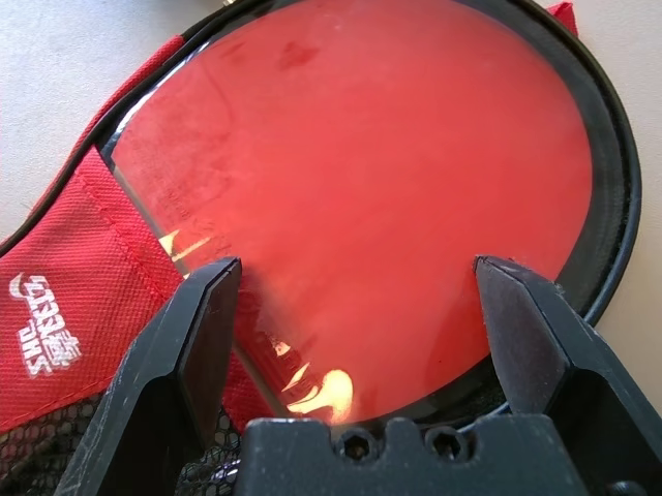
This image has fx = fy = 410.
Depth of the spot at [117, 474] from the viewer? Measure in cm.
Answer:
6.0
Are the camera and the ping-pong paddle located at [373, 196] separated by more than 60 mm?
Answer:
yep
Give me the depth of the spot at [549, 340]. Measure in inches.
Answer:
3.0
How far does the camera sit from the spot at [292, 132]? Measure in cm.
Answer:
14.0
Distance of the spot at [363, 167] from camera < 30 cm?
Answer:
yep
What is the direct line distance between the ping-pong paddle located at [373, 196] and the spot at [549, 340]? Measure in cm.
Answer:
6.9
